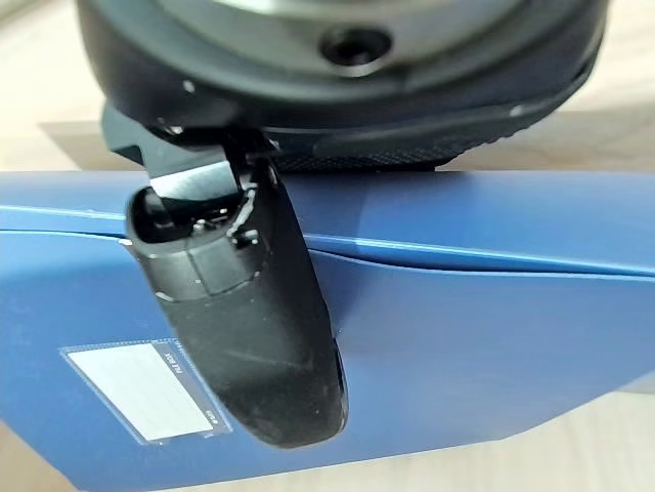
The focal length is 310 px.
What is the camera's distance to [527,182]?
92mm

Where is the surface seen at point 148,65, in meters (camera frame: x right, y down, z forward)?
(-0.025, -0.026, 0.042)

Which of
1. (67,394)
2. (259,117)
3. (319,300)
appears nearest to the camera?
(259,117)

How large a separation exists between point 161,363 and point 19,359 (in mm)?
50

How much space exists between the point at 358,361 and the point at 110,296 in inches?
3.15

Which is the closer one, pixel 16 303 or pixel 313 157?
pixel 313 157

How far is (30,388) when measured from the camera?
0.420 feet

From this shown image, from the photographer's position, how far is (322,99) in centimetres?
4.4

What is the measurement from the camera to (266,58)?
0.133ft

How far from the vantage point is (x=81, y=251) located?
81 millimetres

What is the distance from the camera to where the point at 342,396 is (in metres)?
0.083

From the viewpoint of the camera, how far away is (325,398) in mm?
74

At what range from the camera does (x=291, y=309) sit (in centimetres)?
6.0

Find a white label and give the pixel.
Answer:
[144,394]

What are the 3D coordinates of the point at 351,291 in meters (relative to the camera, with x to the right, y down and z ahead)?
(0.006, 0.010, 0.081)

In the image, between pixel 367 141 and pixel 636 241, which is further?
pixel 636 241

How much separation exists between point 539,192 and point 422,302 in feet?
0.157

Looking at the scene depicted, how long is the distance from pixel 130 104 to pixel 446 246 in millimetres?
69
